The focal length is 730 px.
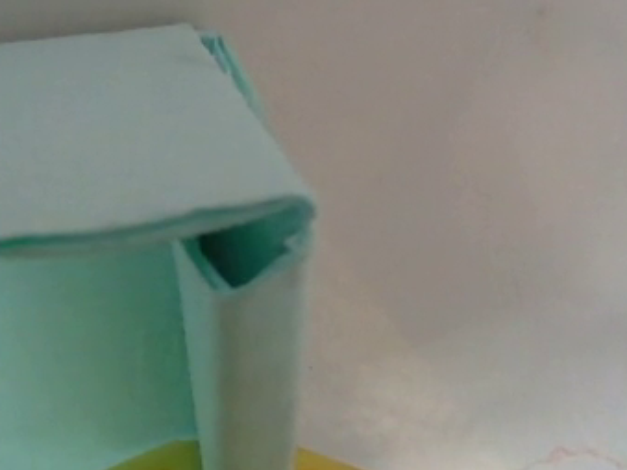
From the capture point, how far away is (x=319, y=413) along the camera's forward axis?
4.50 inches

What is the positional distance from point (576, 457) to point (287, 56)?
108 millimetres

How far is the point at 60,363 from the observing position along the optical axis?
91 millimetres

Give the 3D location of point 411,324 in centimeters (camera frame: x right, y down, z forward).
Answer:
(1.4, 1.3, 11.2)

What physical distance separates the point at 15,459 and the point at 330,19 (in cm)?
7.1

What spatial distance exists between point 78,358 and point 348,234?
3.9cm

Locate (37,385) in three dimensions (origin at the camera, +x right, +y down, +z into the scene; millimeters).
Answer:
(-36, 20, 91)

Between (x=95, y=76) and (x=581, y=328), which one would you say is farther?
(x=581, y=328)

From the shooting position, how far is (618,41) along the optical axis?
9.8 cm

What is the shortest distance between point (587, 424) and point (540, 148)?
0.219 feet

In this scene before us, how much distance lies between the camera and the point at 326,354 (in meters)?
0.108

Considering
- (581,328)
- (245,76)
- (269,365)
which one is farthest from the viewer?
(581,328)

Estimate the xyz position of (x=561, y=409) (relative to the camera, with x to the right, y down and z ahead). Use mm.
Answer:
(45, 32, 138)

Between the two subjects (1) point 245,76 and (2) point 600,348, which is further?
(2) point 600,348

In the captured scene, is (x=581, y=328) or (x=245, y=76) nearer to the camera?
(x=245, y=76)

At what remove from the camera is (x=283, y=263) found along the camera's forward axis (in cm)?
4.6

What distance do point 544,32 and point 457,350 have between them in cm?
5.1

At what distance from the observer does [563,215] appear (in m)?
0.111

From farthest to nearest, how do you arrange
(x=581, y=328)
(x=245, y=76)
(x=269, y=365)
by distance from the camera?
(x=581, y=328)
(x=245, y=76)
(x=269, y=365)

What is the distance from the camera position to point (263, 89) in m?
0.082

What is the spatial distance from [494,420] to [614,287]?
0.101ft

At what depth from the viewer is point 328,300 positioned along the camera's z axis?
0.337ft

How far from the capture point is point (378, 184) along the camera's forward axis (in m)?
0.095
